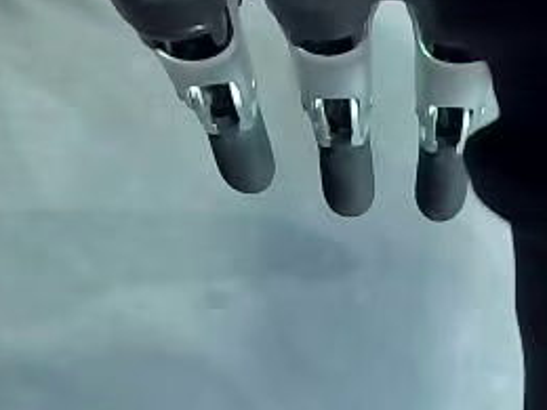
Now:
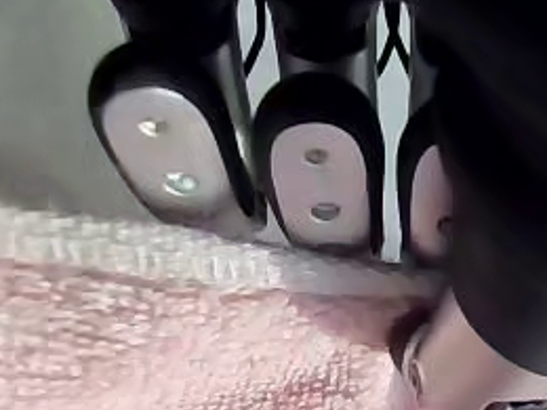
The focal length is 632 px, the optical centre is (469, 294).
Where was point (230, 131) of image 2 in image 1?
on the gripper
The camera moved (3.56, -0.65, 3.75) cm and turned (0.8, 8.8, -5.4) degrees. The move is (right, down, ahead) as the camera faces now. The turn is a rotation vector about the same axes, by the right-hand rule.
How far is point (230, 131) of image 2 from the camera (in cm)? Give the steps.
In image 1: it moves with the camera, so can't triangulate
Estimated depth ≈ 9.4 cm
